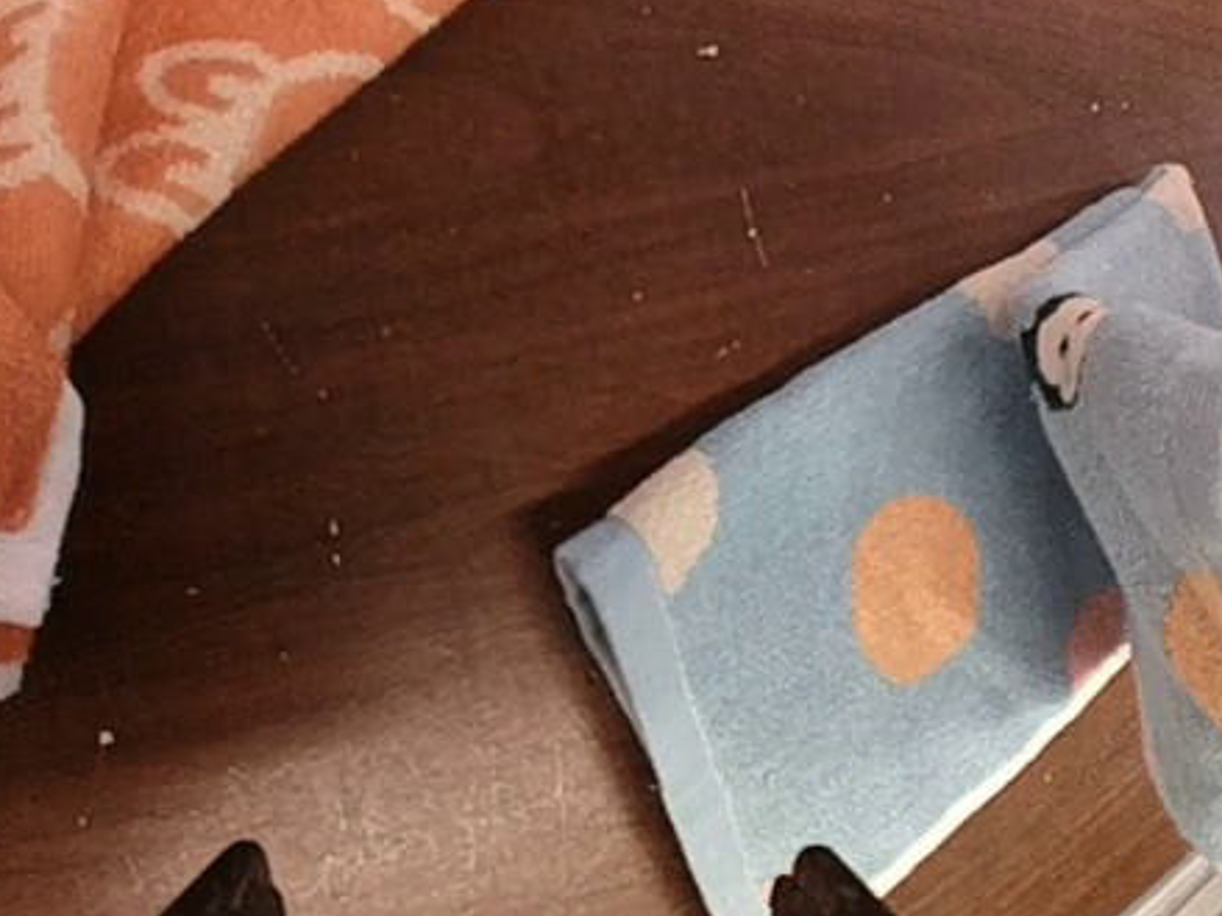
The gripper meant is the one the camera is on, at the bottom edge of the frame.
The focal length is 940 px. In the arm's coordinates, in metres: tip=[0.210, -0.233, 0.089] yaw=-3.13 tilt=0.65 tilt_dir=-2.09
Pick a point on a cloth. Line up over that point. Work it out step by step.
Cloth: at (850, 608)
Going straight down, the gripper lands at: (375, 740)
Gap right in the picture ≈ 0.106 m
Gap up in the picture ≈ 0.023 m
Picture right, in the arm's axes = (cos(yaw), sin(yaw)) = (cos(-3.13), sin(-3.13)) = (-1.000, -0.012)
Picture up, in the arm's axes = (-sin(yaw), cos(yaw)) = (0.012, -1.000)
Move = gap right × picture right + gap up × picture up = 0.106 × (-1.000, -0.012) + 0.023 × (0.012, -1.000) = (-0.106, -0.024) m
New position = tip + move = (0.210, -0.233) + (-0.106, -0.024) = (0.104, -0.257) m
Length of the move = √((-0.106)² + (-0.024)²) = 0.109 m
Lined up before moving (within 0.02 m)? 0.109 ≥ 0.02, so no
